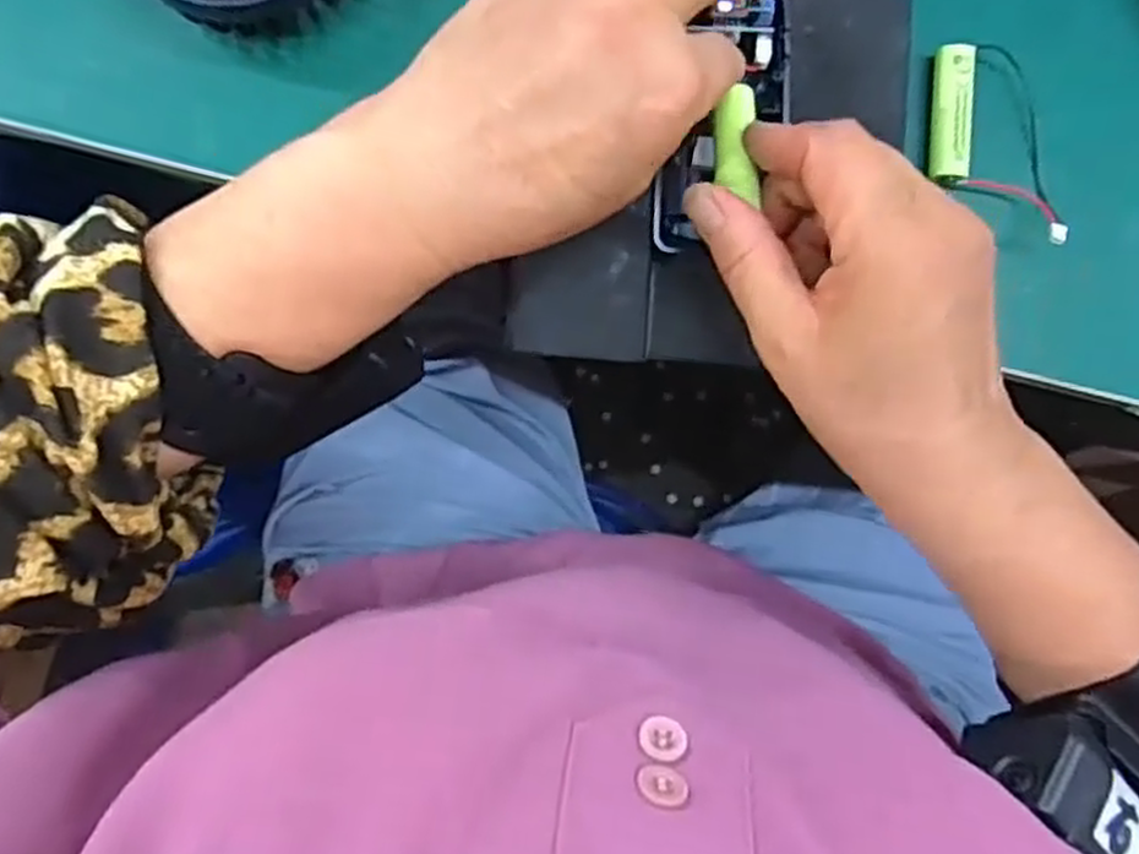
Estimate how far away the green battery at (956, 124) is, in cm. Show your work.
Endpoints: (955, 43), (947, 187)
True span ≈ 5.4 cm
Span in pixels = √((955 - 947)² + (187 - 43)²) = 144 px
Focal length ≈ 890 px
Distance = focal length · true span / span in pixels = 890 · 5.4 / 144 = 33.4 cm
